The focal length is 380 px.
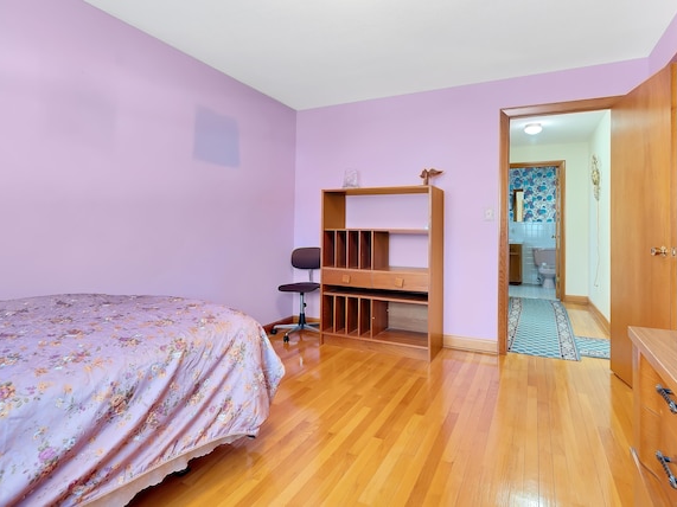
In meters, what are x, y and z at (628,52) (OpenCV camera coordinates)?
(2.07, -1.43, 2.70)

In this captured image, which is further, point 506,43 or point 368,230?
point 368,230

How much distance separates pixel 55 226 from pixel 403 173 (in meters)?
2.69

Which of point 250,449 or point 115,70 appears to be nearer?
point 250,449

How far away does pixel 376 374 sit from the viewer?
274 cm

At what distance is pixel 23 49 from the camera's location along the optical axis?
1.95 metres

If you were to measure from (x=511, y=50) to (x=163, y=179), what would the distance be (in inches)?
103

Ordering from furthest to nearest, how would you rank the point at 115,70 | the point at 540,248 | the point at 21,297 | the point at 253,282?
1. the point at 540,248
2. the point at 253,282
3. the point at 115,70
4. the point at 21,297

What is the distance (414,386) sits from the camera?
2527 millimetres

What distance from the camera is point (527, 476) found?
1.60m

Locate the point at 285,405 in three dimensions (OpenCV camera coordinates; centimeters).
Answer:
(-31, 90, 222)

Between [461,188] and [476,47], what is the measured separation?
3.64ft

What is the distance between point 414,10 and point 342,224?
1.98m

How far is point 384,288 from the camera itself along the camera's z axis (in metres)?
3.16

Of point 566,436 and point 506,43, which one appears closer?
point 566,436

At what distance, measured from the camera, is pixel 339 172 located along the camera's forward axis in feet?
12.7

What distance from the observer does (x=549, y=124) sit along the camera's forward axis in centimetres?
446

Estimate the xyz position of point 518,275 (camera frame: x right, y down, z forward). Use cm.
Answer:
(343, 42, 721)

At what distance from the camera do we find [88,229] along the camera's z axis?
2234 mm

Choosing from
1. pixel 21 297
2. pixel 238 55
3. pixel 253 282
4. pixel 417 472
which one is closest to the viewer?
pixel 417 472

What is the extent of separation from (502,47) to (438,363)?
2357 millimetres

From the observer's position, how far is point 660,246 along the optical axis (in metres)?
2.10

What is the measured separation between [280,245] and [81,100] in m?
2.09
